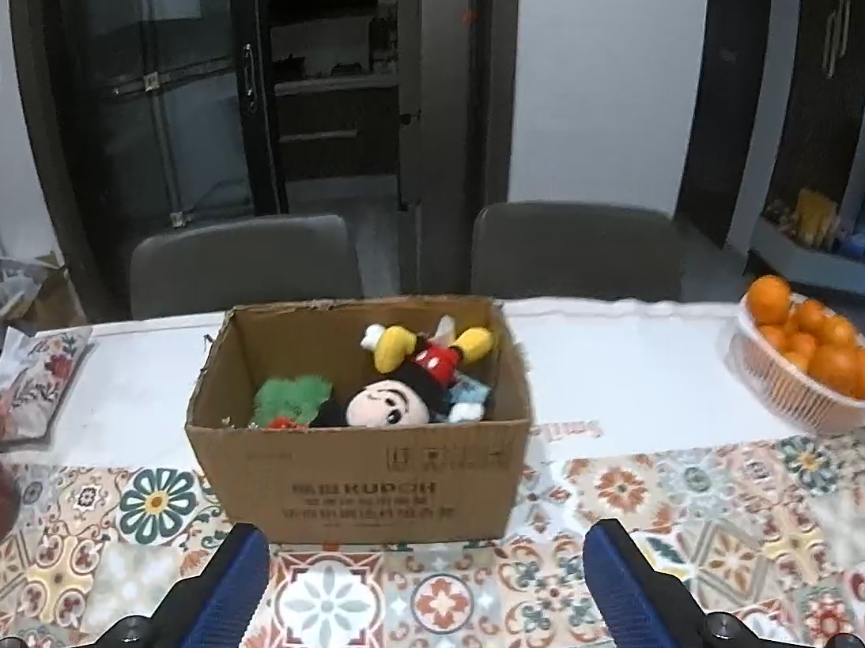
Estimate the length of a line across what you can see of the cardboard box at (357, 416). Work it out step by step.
Physical size ≈ 20.3 cm
Endpoints: (355, 301), (361, 542)
Size in the image = √((361 − 355)² + (542 − 301)²) = 241 px
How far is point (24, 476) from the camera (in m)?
0.44
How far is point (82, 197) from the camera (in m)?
1.35
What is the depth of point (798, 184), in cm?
198.8
